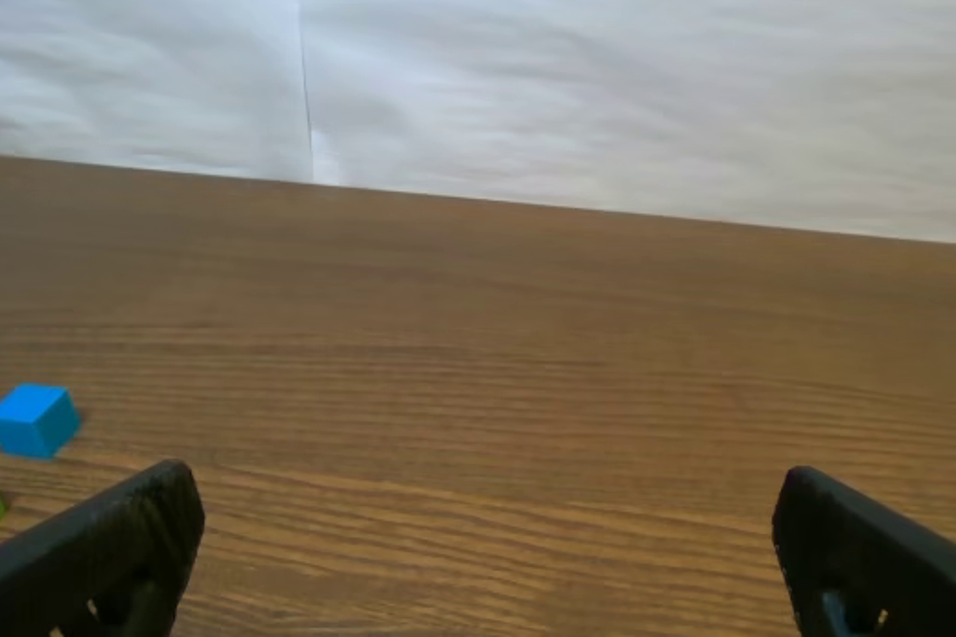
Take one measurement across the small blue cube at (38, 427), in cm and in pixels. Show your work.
Physical span ≈ 3.9 cm
Opposite edges: (17, 389), (54, 455)
Span in the image = sqrt((54 - 17)^2 + (455 - 389)^2) = 76 px
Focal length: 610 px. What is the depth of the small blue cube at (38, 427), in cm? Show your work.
Depth = focal length * physical span / span in the image = 610 * 3.9 / 76 = 31.3 cm
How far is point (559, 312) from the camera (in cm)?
46.1
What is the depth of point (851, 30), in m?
0.514
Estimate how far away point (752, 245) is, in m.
0.584
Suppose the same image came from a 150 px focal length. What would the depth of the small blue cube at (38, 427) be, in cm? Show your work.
Depth = focal length * physical span / span in the image = 150 * 3.9 / 76 = 7.7 cm
